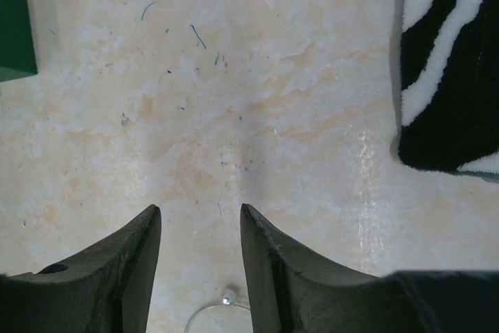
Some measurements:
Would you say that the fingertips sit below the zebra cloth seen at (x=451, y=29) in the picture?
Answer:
Yes.
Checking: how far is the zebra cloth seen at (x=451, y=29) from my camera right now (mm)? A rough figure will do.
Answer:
Depth: 185 millimetres.
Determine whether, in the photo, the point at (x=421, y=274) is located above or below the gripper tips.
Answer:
In the photo, the point at (x=421, y=274) is below the gripper tips.
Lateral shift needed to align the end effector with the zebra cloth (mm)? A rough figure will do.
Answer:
Just about 156 millimetres right.
